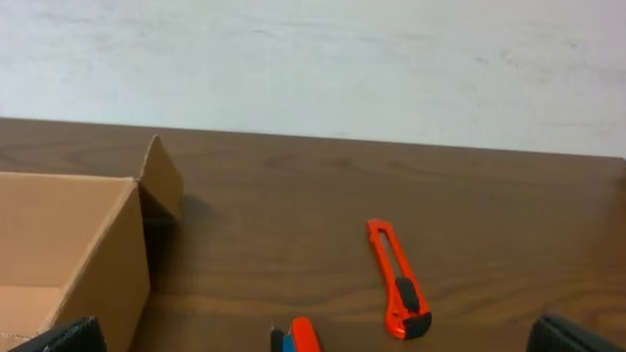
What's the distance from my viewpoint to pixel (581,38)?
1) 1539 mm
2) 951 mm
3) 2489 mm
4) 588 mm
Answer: 4)
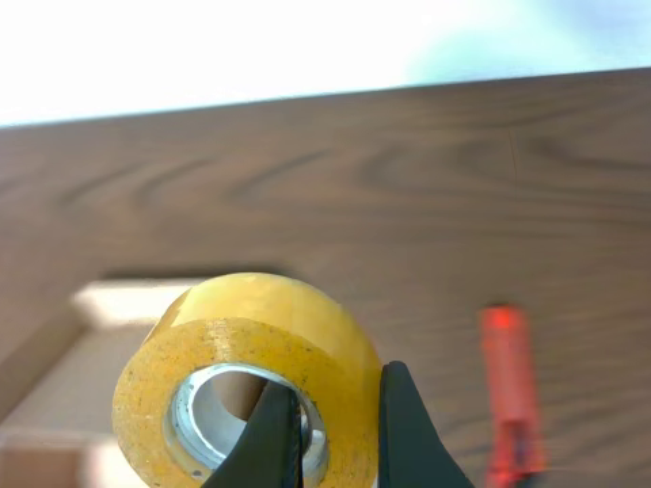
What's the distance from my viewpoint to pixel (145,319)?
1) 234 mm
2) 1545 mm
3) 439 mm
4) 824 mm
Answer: 3)
